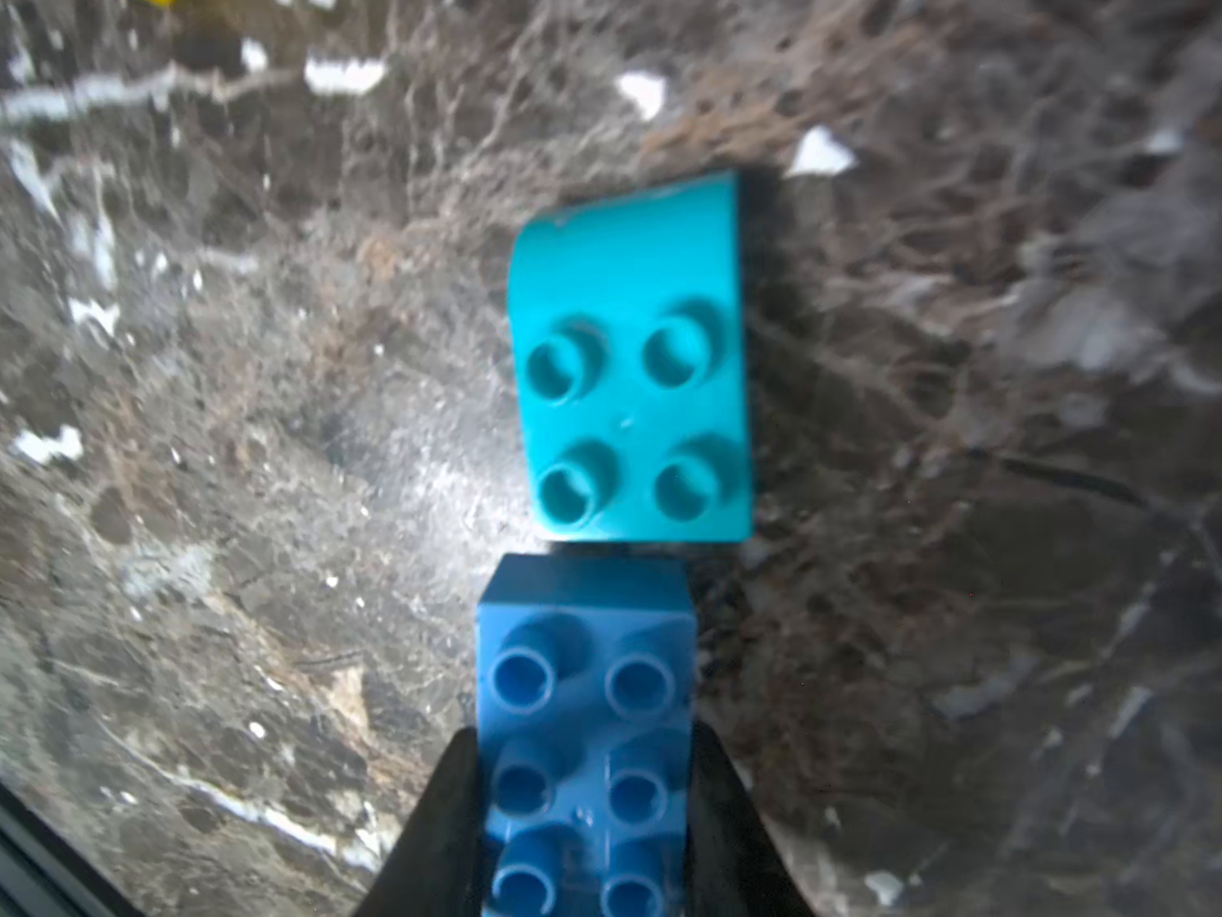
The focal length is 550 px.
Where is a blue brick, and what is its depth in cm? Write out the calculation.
Location: (584, 624)
Opposite edges: (479, 735), (690, 740)
Size in the image = √((690 − 479)² + (740 − 735)²) = 211 px
Actual size ≈ 3.2 cm
Depth = focal length × actual size ÷ size in the image = 550 × 3.2 ÷ 211 = 8.3 cm
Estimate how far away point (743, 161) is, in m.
0.083
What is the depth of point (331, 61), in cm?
10.4
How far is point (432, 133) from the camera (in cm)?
10.0
